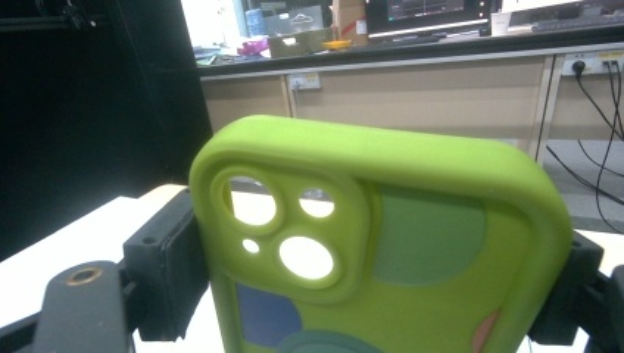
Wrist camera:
Q1. How far is the point at (599, 130) from me, looking through this camera?
Options: 0.54m | 1.92m | 1.26m | 0.82m
A1. 1.26m

Q2. Determine whether the point at (592, 203) is positioned farther from the camera than the point at (486, 41).
Options: No | Yes
A2. Yes

Q3. Is the point at (401, 41) or the point at (409, 214) the nearer one?
Options: the point at (401, 41) | the point at (409, 214)
A3. the point at (409, 214)

